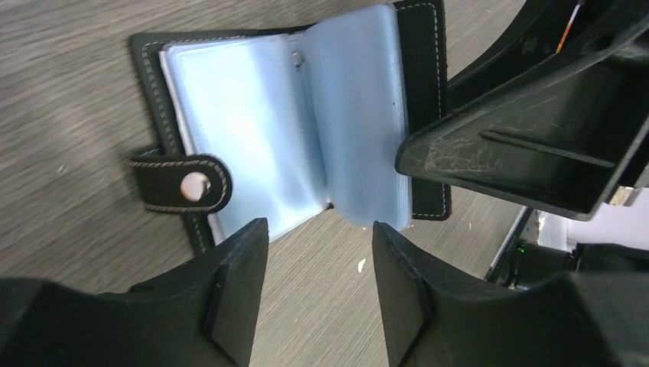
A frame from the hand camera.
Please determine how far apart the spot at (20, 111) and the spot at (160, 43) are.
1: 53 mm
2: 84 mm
1

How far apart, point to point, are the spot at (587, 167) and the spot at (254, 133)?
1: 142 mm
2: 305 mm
1

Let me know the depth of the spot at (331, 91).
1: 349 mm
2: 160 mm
2

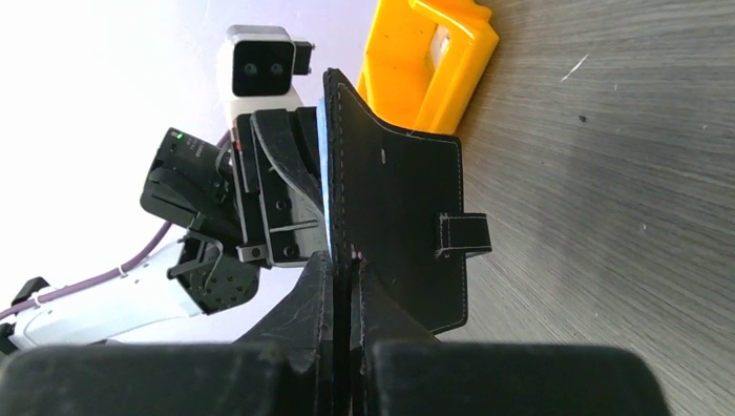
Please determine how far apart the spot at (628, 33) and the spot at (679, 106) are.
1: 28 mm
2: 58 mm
2

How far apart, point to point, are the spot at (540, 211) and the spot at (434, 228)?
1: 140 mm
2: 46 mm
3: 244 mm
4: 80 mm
1

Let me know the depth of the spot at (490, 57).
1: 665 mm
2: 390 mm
2

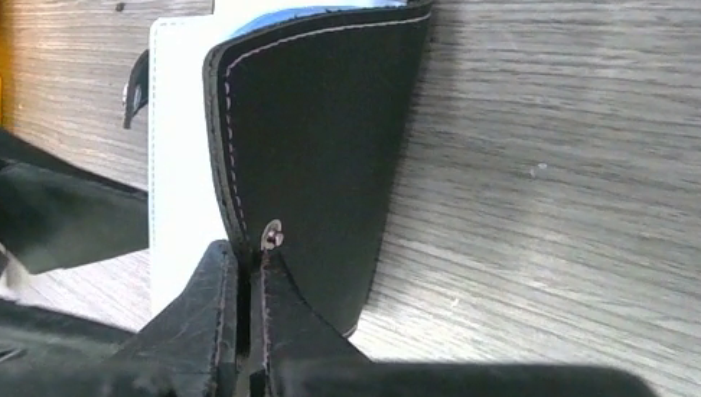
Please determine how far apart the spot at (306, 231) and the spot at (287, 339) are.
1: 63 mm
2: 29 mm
1

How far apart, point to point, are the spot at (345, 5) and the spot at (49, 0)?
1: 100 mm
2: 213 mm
2

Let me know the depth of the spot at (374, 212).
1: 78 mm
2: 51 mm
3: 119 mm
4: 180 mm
4

